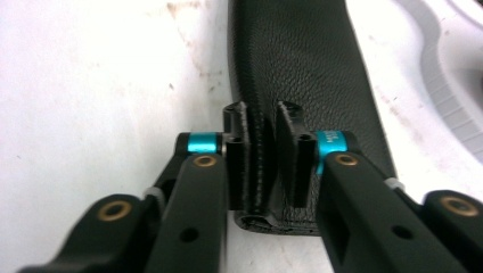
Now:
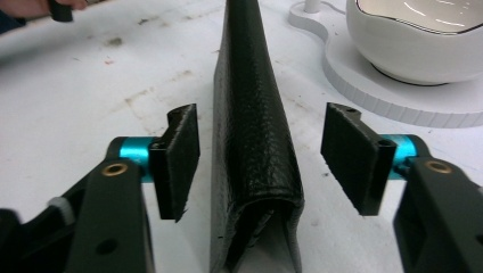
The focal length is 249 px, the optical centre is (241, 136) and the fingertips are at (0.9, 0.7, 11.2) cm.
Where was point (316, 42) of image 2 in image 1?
[416, 32]
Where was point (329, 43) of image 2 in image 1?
[441, 43]
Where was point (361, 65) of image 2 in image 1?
[473, 87]
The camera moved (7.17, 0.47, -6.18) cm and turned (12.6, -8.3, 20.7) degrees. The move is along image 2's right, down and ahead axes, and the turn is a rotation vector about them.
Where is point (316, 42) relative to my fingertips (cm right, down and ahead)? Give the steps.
Match in image 1: (416, 32)
Lens distortion: small
Without the rotation = (416, 32) rotated by (-12.6, 8.3, -20.7) degrees = (414, 23)
Disparity in x = 414 - 316 = 98 px
Pixels from centre = 414 - 241 = 173 px
Depth = (focal length * move right - pixels from centre * move ahead) / disparity = (249 * 7.17 - 173 * (-6.18)) / 98 = (1785.33 - (-1069.14)) / 98 = 2854.47 / 98 = 29.1 cm
Right of the camera = (x - centre x) * depth / focal length = (316 - 241) * 29.1 / 249 = 8.8 cm
Down from the camera = (y - centre y) * depth / focal length = (42 - 136) * 29.1 / 249 = -11.0 cm
Offset = (right, down, depth) - fingertips = (8.8, -11.0, 29.1) - (0.9, 0.7, 11.2) = (7.9, -11.7, 17.9) cm
Would the fingertips close on that exact spot? no
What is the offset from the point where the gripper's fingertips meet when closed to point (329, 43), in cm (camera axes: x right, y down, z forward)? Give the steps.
Match in image 1: (441, 43)
Lens distortion: small
Without the rotation = (441, 43) rotated by (-12.6, 8.3, -20.7) degrees = (445, 22)
Disparity in x = 445 - 329 = 116 px
Pixels from centre = 445 - 241 = 204 px
Depth = (focal length * move right - pixels from centre * move ahead) / disparity = (249 * 7.17 - 204 * (-6.18)) / 116 = (1785.33 - (-1260.72)) / 116 = 3046.05 / 116 = 26.3 cm
Right of the camera = (x - centre x) * depth / focal length = (329 - 241) * 26.3 / 249 = 9.3 cm
Down from the camera = (y - centre y) * depth / focal length = (43 - 136) * 26.3 / 249 = -9.8 cm
Offset = (right, down, depth) - fingertips = (9.3, -9.8, 26.3) - (0.9, 0.7, 11.2) = (8.4, -10.5, 15.1) cm
Would the fingertips close on that exact spot? no
